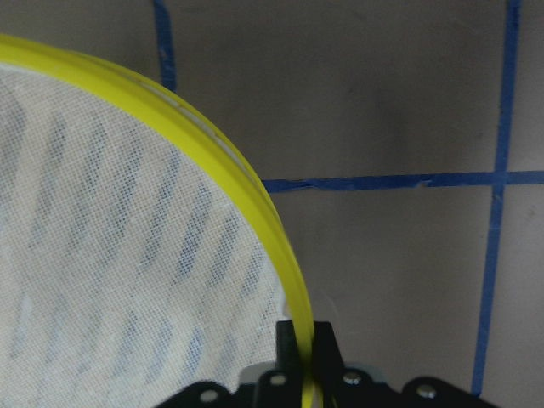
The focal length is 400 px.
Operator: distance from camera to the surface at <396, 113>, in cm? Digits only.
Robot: 28.0
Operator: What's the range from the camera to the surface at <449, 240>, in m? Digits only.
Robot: 0.305
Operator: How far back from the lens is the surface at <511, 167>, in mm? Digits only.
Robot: 294
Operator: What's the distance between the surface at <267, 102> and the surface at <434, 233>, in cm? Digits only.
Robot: 16.1
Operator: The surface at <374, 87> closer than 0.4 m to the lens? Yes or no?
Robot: yes
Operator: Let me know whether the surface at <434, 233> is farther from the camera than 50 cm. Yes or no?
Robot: no
